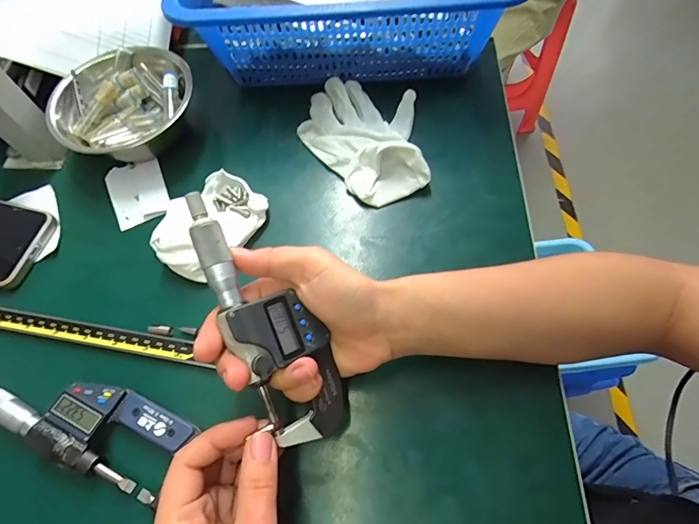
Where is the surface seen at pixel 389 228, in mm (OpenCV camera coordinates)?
(33, -28, 331)

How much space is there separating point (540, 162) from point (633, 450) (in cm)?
116.9

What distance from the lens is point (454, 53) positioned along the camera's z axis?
363mm

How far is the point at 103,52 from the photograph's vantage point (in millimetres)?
389

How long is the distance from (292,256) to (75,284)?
8.67 inches

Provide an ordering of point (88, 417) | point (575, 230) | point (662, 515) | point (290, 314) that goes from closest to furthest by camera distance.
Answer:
point (290, 314) → point (88, 417) → point (662, 515) → point (575, 230)

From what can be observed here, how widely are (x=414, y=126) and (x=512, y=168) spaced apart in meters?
0.097

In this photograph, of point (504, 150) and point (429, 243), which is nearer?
point (429, 243)

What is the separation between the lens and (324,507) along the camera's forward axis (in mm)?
252

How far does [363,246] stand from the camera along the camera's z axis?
32.8cm

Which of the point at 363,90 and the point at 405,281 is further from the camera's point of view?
the point at 363,90

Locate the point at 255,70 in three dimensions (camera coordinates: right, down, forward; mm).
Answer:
(-92, -187, 384)

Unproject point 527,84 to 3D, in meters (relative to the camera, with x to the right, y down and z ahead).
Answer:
(0.530, -0.528, 1.169)

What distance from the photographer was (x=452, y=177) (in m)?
0.348

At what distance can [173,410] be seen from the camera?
0.277 meters

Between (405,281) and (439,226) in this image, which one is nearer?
(405,281)

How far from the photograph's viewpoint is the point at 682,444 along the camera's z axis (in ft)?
1.332

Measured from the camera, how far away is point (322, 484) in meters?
0.257

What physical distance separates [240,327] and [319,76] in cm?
28.4

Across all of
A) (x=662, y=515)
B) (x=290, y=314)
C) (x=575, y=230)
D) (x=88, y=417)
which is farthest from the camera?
(x=575, y=230)

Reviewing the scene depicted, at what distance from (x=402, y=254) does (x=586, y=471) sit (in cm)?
31.8

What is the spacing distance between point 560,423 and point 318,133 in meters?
0.305

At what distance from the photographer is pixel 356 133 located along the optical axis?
0.352m
